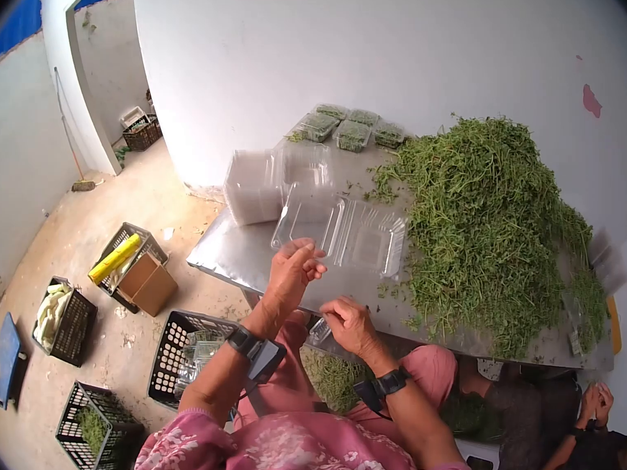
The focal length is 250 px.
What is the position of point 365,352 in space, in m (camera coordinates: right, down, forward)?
(0.086, 0.195, 0.382)

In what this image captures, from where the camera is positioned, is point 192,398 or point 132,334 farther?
point 132,334

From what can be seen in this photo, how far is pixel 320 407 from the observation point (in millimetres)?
439

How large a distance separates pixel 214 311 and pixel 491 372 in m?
1.51

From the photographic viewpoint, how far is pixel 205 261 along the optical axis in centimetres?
54.8

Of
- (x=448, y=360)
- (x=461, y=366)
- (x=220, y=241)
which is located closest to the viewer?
(x=448, y=360)

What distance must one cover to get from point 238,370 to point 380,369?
0.759ft

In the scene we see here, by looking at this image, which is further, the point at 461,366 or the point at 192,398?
the point at 461,366

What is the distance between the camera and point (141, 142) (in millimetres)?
2191

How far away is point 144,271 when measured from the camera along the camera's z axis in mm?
1137

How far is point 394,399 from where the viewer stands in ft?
1.12

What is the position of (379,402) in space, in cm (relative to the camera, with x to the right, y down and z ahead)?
(11.4, 29.2, 35.9)

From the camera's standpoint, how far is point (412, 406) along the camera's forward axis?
1.042ft

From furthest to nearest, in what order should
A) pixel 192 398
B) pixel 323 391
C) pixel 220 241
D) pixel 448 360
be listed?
pixel 323 391 → pixel 220 241 → pixel 448 360 → pixel 192 398

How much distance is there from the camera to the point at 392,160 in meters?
0.79

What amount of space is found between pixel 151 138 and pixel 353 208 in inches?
115.88

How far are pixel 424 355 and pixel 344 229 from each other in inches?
11.33

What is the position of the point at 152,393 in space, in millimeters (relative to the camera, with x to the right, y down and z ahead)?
(-709, 679, 769)

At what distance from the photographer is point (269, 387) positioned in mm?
479

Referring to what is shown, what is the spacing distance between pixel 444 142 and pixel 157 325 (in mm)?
1611

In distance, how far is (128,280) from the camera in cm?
109.2

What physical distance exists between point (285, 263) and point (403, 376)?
276mm

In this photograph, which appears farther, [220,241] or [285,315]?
[220,241]
